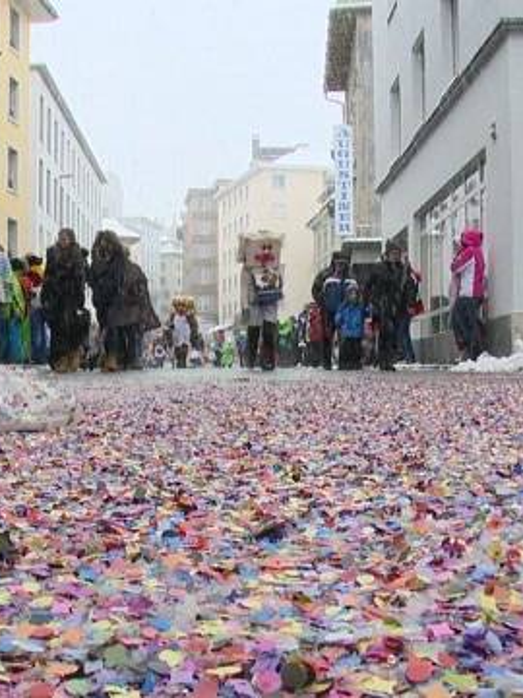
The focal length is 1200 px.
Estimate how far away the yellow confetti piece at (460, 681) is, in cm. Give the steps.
Opposite edges: (441, 681), (479, 684)
Real size ≈ 2.8 cm
Size in pixels = √((479 − 441)² + (684 − 681)²) = 38 px
Distance from the camera = focal length × real size / size in pixels = 1200 × 2.8 / 38 = 88.4 cm
